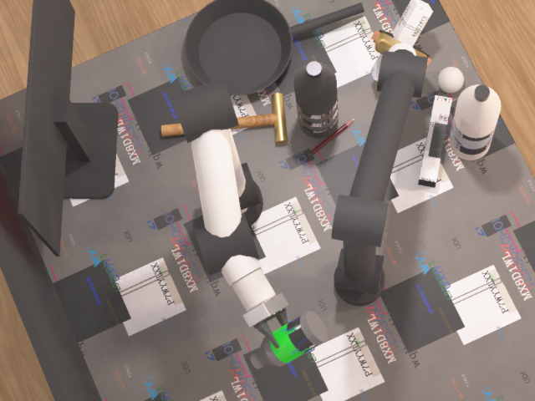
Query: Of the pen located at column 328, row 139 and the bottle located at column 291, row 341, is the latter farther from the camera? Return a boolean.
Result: false
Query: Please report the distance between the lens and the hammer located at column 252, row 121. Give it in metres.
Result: Estimated at 3.06 m.
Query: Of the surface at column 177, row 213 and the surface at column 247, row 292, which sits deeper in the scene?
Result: The surface at column 177, row 213, I'd say.
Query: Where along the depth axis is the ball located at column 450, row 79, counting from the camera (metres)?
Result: It's roughly 3.02 m from the lens.
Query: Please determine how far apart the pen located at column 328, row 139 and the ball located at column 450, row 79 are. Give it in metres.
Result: 0.29 m or so.
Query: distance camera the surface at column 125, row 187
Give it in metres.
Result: Approximately 3.06 m.
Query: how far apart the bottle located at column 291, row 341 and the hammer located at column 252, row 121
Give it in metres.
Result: Looks like 0.64 m.
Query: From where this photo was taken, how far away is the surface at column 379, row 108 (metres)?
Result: It's about 2.68 m away.
